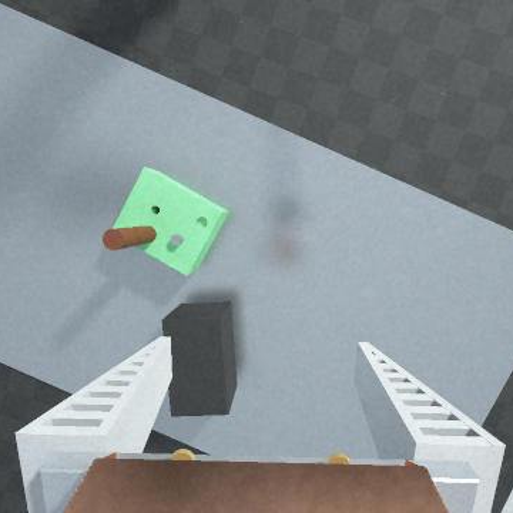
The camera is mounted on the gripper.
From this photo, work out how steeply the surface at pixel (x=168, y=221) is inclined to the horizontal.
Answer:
0 deg
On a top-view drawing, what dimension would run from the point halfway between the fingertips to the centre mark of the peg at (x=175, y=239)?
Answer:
0.097 m
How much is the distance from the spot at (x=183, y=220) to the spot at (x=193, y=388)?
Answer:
0.154 m
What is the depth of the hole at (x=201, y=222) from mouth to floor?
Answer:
0.005 m
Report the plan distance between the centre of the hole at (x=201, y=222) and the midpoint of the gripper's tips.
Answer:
0.084 m
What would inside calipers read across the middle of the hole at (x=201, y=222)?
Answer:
0.011 m
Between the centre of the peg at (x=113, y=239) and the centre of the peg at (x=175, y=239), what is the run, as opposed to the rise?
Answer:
0.029 m
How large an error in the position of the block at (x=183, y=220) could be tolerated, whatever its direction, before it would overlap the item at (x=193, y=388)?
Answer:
0.035 m
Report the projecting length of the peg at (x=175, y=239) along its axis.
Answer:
0.007 m
